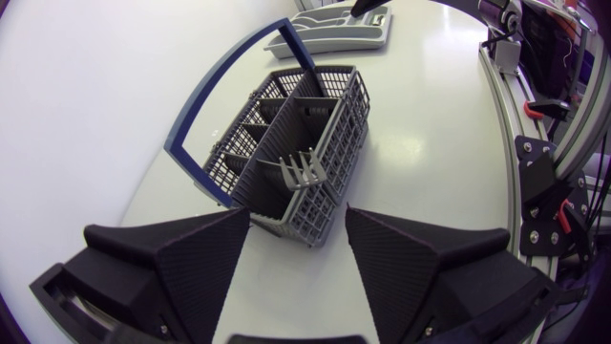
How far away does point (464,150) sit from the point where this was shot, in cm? Depth: 24.7 cm.
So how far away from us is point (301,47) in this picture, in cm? It's about 26.6 cm away.
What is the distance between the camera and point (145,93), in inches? Approximately 22.5 in.
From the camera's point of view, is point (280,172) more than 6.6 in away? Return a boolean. True
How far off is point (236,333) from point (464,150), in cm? Roughly 42.4 cm.
